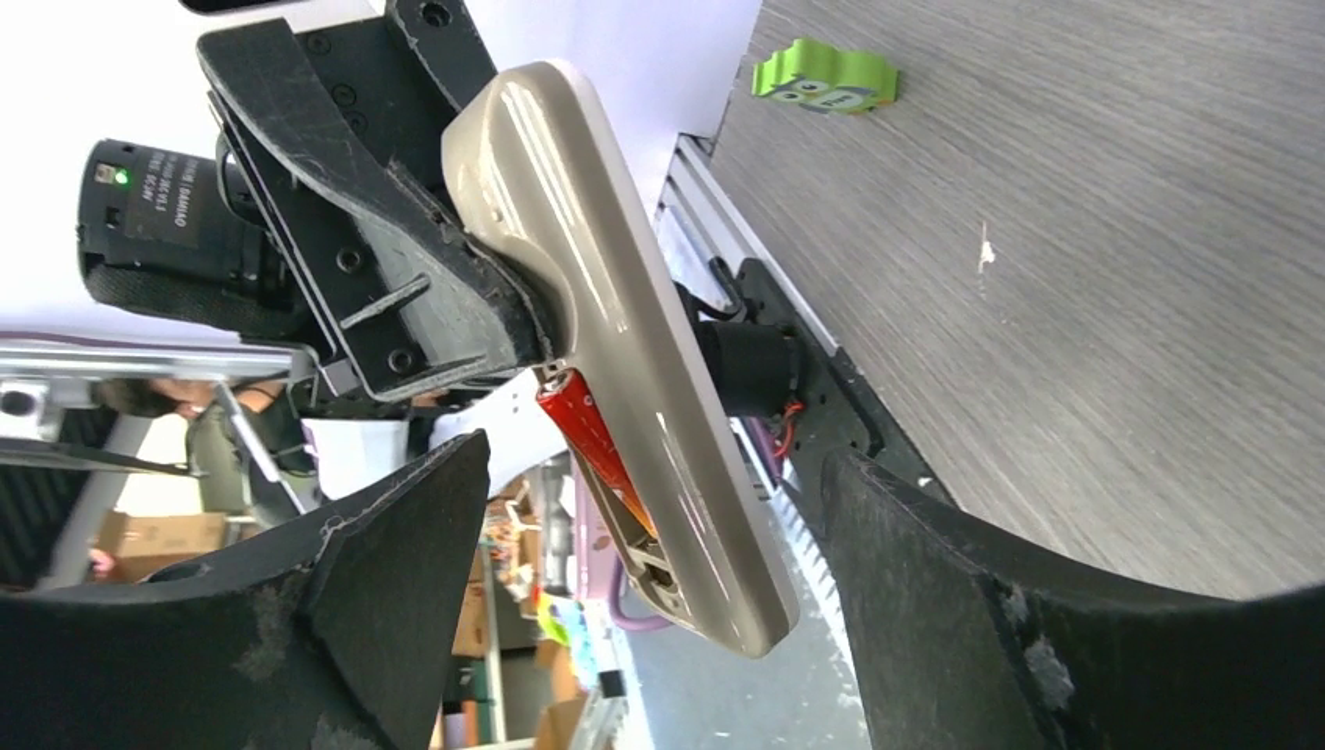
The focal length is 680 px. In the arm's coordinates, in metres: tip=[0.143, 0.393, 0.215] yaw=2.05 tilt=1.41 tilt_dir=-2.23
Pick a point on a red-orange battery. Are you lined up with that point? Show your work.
Red-orange battery: pixel (592, 441)
Going straight down, the gripper lands at: (652, 453)
Error right in the image ~ 0.006 m (measured in the arm's xy plane; from this camera angle, the point appears left of the landing spot)
Error up in the image ~ 0.001 m
Image right, in the arm's axes = (cos(yaw), sin(yaw)) = (cos(2.05), sin(2.05)) = (-0.461, 0.887)
Image up, in the arm's axes = (-sin(yaw), cos(yaw)) = (-0.887, -0.461)
Move = error right * image right + error up * image up = 0.006 * (-0.461, 0.887) + 0.001 * (-0.887, -0.461) = (-0.004, 0.005) m
Goal = tip + move = (0.143, 0.393) + (-0.004, 0.005) = (0.139, 0.398) m
Length of the move = sqrt((-0.004)**2 + 0.005**2) = 0.006 m
Lined up (within 0.02 m)? 0.006 < 0.02, so yes
